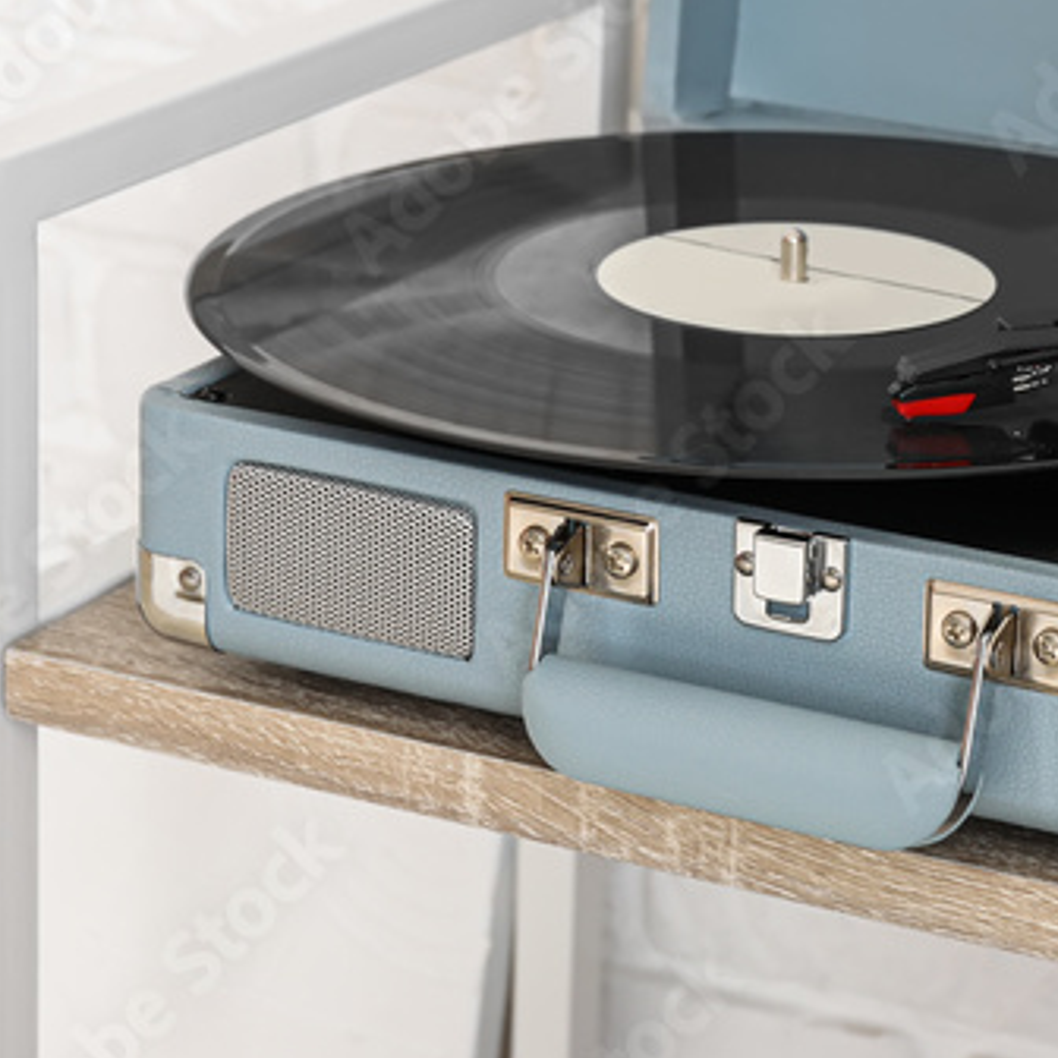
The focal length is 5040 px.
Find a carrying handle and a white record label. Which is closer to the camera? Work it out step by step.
Carrying handle: pixel (750, 741), depth ≈ 111.9 cm
White record label: pixel (782, 300), depth ≈ 124.6 cm
Compare the depths: 111.9 < 124.6
Closer to the camera: carrying handle
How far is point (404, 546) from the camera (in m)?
1.17
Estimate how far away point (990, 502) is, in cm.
115.9
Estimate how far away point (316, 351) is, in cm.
119.5
